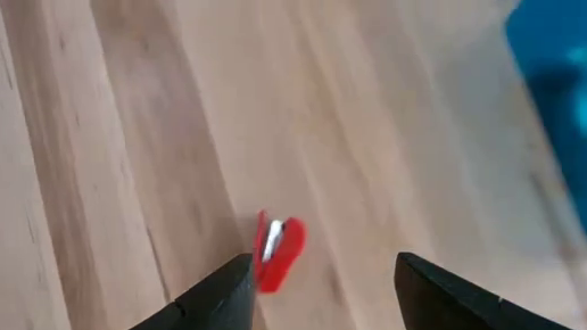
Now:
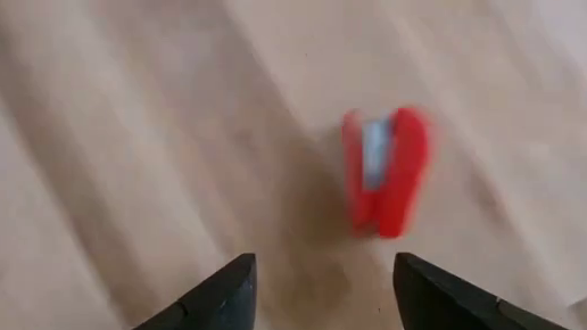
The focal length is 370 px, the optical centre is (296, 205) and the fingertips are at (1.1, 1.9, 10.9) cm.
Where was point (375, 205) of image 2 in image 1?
[264, 272]
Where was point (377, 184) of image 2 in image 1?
[268, 259]
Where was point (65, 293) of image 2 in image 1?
[28, 282]
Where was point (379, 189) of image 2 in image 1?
[269, 263]
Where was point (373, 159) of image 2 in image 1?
[270, 244]
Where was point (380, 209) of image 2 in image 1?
[266, 275]
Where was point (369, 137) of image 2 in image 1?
[271, 229]
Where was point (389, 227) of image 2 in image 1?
[270, 286]
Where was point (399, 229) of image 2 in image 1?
[276, 288]
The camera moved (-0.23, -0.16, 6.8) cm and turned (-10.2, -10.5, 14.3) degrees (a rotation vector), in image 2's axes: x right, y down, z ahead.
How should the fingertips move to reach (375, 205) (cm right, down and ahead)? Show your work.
In image 1: (264, 272)
Lens distortion: small
Without the rotation = (264, 272) rotated by (10.2, 10.5, -14.3) degrees = (341, 203)
Parallax in x = 341 - 375 = -34 px
Pixels from centre = 341 - 296 = 45 px
Depth = (focal length * move right - pixels from centre * move ahead) / parallax = (370 * (-0.23) - 45 * 6.8) / (-34) = (-85.1 - 306) / (-34) = -391.1 / (-34) = 11.5 cm
Right of the camera = (x - centre x) * depth / focal length = (375 - 296) * 11.5 / 370 = 2.5 cm
Down from the camera = (y - centre y) * depth / focal length = (205 - 205) * 11.5 / 370 = 0.0 cm
Offset = (right, down, depth) - fingertips = (2.5, 0.0, 11.5) - (1.1, 1.9, 10.9) = (1.4, -1.9, 0.6) cm
Would the fingertips close on that exact spot? maybe
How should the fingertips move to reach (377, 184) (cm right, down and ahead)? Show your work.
In image 1: (268, 259)
Lens distortion: small
Without the rotation = (268, 259) rotated by (10.2, 10.5, -14.3) degrees = (341, 190)
Parallax in x = 341 - 377 = -36 px
Pixels from centre = 341 - 296 = 45 px
Depth = (focal length * move right - pixels from centre * move ahead) / parallax = (370 * (-0.23) - 45 * 6.8) / (-36) = (-85.1 - 306) / (-36) = -391.1 / (-36) = 10.9 cm
Right of the camera = (x - centre x) * depth / focal length = (377 - 296) * 10.9 / 370 = 2.4 cm
Down from the camera = (y - centre y) * depth / focal length = (184 - 205) * 10.9 / 370 = -0.6 cm
Offset = (right, down, depth) - fingertips = (2.4, -0.6, 10.9) - (1.1, 1.9, 10.9) = (1.3, -2.5, 0.0) cm
Would the fingertips close on that exact spot? no
